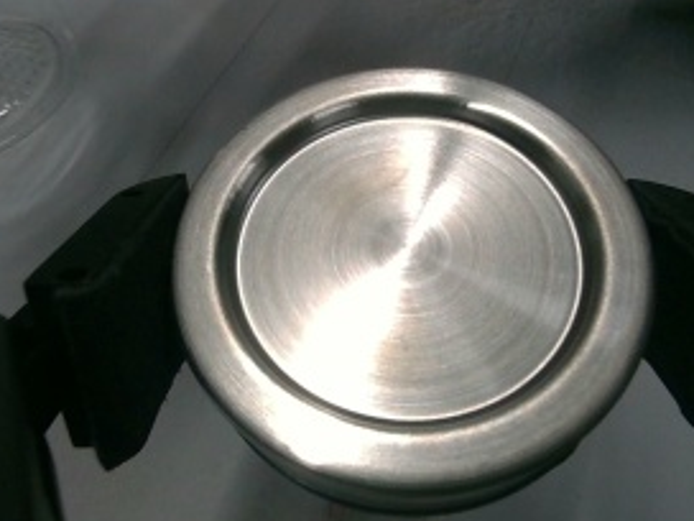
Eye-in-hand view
1. What depth would a depth sensor at the camera report for the spot at pixel (432, 351) in centimetres?
7.8 cm
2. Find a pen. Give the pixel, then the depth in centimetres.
Not found
3. At which pixel can you see the steel lid, and how far away, in centimetres?
(409, 274), 8.3 cm
